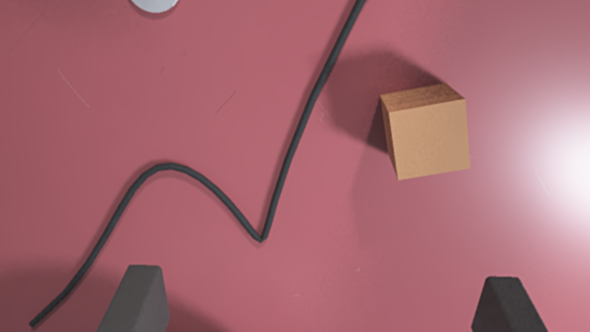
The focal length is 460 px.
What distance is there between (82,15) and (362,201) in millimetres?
157

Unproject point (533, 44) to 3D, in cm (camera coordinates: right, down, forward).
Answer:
(10.4, -5.3, 19.9)

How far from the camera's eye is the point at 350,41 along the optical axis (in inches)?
7.97

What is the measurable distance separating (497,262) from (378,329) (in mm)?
75

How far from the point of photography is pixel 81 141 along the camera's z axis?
22.7 cm

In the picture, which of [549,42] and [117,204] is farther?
[117,204]

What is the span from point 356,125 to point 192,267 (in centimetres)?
11.9

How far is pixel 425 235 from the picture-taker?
23.7 cm

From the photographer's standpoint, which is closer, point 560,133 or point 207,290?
point 560,133

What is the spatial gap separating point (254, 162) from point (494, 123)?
0.377 feet

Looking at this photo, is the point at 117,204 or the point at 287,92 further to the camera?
the point at 117,204

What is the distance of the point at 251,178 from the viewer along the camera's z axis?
230 mm

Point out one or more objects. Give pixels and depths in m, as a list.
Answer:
- block (426, 131): 0.185 m

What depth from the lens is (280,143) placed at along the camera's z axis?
222 mm

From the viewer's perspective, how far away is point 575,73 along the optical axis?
7.97 inches

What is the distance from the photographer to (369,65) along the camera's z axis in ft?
0.676

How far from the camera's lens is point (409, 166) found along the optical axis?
19.1 cm

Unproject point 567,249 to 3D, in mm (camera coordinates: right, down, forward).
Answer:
(140, 43, 236)
